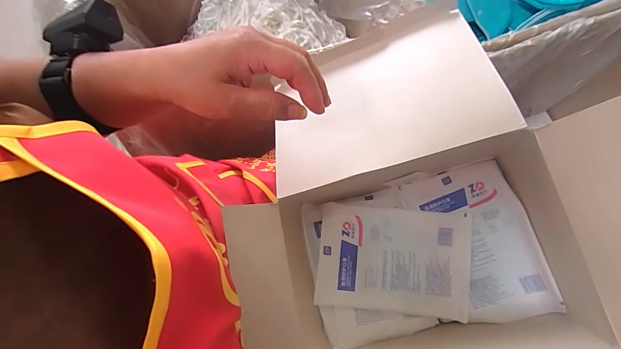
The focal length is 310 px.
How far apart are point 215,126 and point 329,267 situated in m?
0.31

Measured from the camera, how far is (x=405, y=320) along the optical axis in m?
0.40

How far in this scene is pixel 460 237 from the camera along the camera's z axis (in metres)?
0.40

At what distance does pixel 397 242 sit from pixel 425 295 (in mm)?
72

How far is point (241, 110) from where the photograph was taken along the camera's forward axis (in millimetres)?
239

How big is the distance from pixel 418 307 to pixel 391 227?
10.5 cm

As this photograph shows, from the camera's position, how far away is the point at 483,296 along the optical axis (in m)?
0.39

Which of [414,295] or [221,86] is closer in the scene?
[221,86]

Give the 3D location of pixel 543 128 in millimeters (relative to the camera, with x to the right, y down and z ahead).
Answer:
(206, -41, 276)

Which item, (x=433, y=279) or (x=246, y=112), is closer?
(x=246, y=112)

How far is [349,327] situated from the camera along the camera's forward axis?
0.39 m

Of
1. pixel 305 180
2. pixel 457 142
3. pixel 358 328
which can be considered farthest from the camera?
pixel 358 328

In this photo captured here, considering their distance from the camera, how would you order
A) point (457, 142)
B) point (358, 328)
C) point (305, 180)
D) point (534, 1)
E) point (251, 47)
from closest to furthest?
1. point (251, 47)
2. point (457, 142)
3. point (305, 180)
4. point (358, 328)
5. point (534, 1)

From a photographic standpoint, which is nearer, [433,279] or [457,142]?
[457,142]

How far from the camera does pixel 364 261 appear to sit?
1.329 feet

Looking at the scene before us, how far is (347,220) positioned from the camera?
0.41 m

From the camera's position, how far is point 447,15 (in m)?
0.38

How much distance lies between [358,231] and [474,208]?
0.507 feet

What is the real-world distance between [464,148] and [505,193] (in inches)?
5.67

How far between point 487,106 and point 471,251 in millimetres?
193

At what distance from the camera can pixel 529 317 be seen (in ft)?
1.19

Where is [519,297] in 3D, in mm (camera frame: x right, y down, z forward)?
(251, 147, 374)

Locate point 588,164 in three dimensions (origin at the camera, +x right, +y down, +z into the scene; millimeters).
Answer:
(236, -8, 265)
